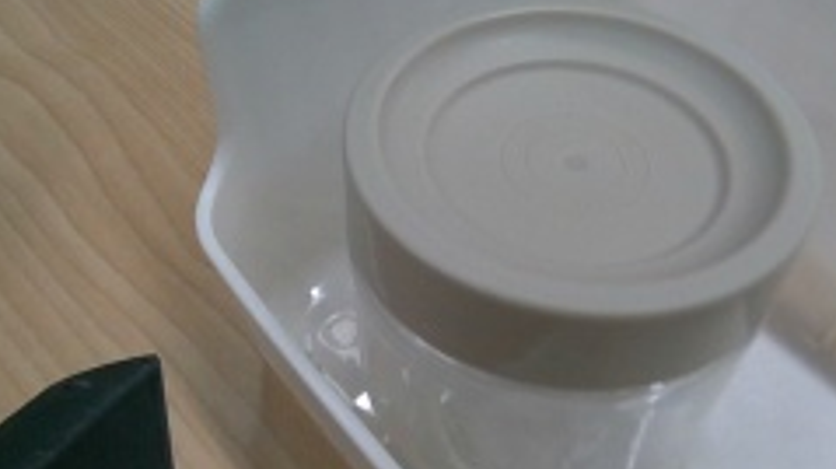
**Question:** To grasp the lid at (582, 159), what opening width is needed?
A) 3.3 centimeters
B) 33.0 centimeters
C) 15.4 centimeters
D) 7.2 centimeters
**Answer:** D

